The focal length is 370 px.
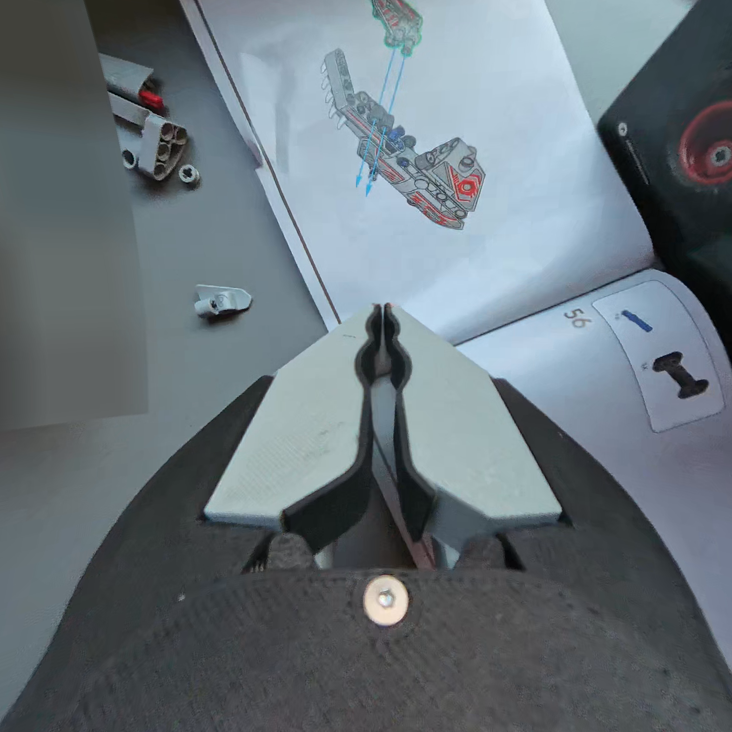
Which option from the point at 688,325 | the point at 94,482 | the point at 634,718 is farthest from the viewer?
the point at 94,482

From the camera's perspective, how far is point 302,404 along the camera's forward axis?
0.089 m

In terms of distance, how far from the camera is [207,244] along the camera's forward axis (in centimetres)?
16.4

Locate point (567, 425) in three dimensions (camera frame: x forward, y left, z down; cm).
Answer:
(13.7, -7.5, 2.1)

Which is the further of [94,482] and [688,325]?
[94,482]

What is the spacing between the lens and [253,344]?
164 mm

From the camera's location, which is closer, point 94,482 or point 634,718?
point 634,718

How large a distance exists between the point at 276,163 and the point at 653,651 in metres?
0.168

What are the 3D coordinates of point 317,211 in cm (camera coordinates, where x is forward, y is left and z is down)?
(14.5, 1.9, -6.1)

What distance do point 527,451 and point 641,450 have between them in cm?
9.4

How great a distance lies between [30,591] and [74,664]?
19.0 centimetres

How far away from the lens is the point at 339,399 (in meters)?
0.090

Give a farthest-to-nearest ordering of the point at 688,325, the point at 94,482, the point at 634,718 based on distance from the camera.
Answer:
1. the point at 94,482
2. the point at 688,325
3. the point at 634,718

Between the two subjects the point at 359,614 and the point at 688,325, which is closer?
the point at 359,614

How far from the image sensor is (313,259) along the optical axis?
153mm

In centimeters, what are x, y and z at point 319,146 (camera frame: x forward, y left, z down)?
(14.3, 1.8, -8.7)

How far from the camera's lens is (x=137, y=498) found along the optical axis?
70 millimetres

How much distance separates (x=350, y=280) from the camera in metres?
0.152

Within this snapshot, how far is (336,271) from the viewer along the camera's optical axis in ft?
0.500

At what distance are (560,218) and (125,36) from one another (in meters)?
0.200

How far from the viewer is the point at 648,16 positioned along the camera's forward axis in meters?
0.131

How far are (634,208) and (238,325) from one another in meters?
0.164
